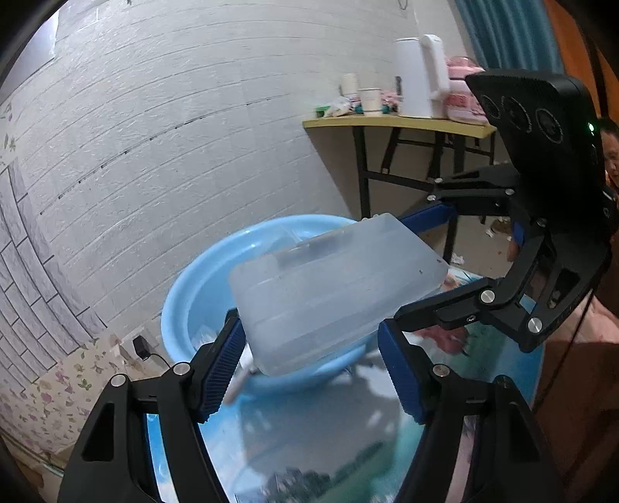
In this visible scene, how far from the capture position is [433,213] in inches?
6.06

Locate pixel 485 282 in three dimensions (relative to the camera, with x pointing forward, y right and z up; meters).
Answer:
(0.090, 0.083, -0.011)

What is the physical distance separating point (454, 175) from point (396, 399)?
0.211 m

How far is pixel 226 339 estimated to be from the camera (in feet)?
0.301

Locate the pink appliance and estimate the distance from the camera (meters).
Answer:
[462,104], 0.341 meters

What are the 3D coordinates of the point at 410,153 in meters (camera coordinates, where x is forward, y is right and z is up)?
(0.816, 0.395, 0.415)

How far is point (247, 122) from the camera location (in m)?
0.613

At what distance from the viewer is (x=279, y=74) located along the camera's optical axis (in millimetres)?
601

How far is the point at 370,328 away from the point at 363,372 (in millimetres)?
152

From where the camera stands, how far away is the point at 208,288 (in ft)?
0.962

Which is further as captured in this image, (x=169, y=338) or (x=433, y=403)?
(x=169, y=338)

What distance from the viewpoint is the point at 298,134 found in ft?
2.439

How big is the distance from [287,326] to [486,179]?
0.171m

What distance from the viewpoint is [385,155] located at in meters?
0.778

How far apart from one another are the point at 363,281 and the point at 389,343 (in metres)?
0.033

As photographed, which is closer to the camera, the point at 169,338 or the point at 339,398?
the point at 169,338

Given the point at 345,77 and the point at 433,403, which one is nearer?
the point at 433,403

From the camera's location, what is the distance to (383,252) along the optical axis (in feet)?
0.412
